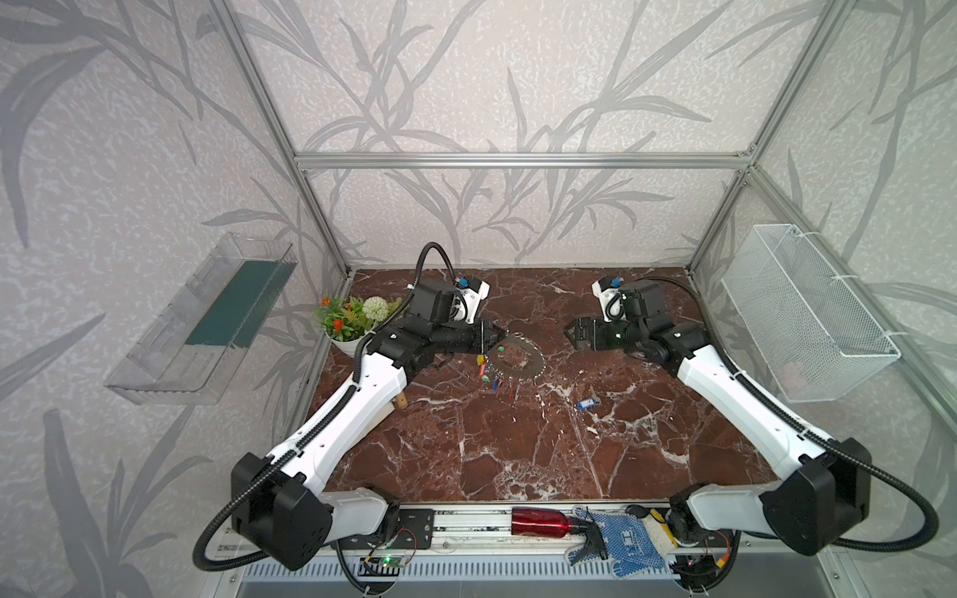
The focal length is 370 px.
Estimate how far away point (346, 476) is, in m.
0.821
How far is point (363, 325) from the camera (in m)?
0.951
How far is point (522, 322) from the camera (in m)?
1.101
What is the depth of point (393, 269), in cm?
124.0
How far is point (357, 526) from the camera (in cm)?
58.4
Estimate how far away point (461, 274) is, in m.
1.231
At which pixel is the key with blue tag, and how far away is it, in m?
(590, 402), 0.927 m
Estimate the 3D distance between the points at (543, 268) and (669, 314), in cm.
65.2
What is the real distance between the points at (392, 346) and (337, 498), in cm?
22.9
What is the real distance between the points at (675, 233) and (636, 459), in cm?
72.6
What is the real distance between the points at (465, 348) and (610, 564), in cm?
51.0
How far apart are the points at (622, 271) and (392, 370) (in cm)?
93.8
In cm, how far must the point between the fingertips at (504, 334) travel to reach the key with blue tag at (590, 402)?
33.6
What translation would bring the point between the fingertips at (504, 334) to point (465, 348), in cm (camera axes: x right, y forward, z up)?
-7.2, -8.9, -1.8
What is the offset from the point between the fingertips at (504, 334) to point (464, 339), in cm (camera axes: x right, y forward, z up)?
-7.2, -9.9, 0.0
